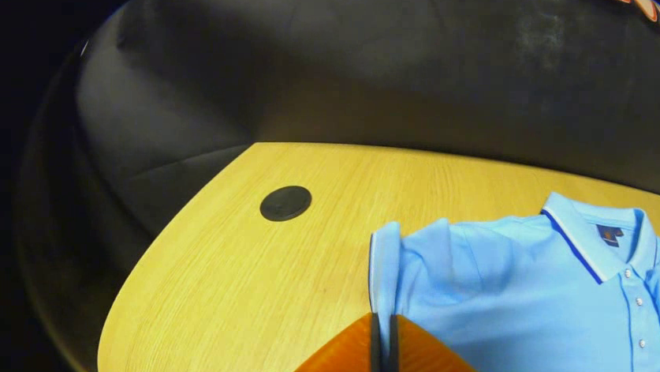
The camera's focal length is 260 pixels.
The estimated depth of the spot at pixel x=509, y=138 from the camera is 9 in.
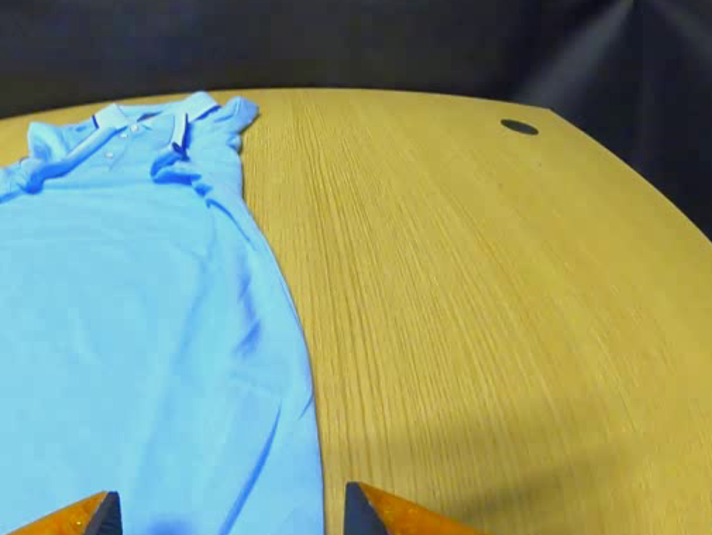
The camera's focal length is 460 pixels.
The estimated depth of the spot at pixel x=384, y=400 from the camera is 8 in.
